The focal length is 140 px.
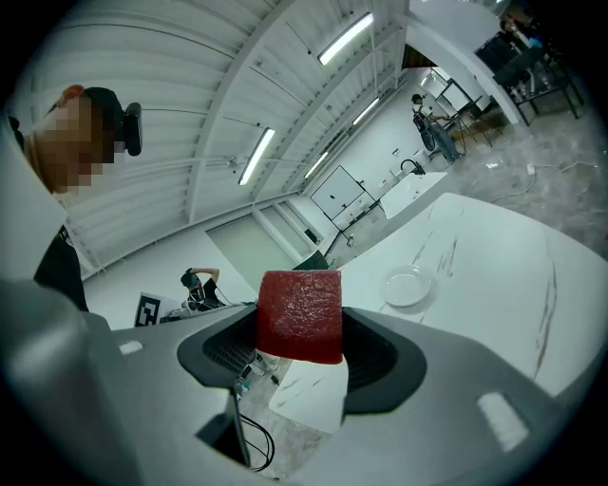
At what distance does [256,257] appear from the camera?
3461mm

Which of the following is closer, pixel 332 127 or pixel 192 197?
pixel 192 197

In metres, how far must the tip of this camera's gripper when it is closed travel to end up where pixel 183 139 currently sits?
2.302

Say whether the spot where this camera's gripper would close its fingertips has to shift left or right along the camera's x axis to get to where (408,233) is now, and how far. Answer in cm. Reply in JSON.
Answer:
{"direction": "right", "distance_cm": 44.8}

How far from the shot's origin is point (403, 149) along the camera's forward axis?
3.861 meters

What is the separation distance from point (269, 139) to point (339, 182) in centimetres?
208.1

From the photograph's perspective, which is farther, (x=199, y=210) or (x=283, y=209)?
(x=283, y=209)

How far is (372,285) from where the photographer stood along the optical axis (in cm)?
45.2

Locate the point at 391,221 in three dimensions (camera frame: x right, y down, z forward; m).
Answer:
(0.957, -0.169, 1.373)

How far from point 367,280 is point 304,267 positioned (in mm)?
2728

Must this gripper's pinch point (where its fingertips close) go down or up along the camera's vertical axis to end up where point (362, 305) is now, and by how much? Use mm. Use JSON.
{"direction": "down", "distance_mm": 160}

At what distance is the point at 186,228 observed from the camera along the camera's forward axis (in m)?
2.509

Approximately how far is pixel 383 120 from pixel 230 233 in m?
6.038

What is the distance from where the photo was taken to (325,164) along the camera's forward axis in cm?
486.0

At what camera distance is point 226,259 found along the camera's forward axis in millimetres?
2716

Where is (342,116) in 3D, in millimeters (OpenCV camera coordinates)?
(1224, -3654, 3465)

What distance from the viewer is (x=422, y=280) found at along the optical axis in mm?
285

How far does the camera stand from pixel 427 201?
1.117 metres

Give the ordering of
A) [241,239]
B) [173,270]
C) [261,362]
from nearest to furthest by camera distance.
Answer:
1. [261,362]
2. [173,270]
3. [241,239]

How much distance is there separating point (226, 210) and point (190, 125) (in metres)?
2.142

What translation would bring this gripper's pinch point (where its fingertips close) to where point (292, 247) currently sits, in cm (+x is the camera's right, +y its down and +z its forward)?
(-27.6, 23.1, 405.5)

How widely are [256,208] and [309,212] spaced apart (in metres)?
2.026

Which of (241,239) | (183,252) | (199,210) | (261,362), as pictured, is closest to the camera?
(261,362)

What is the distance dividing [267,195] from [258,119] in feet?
8.738

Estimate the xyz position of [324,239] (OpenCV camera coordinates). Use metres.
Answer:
(0.807, 0.075, 5.062)

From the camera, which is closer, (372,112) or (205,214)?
(205,214)

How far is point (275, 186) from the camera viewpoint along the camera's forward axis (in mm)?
4645
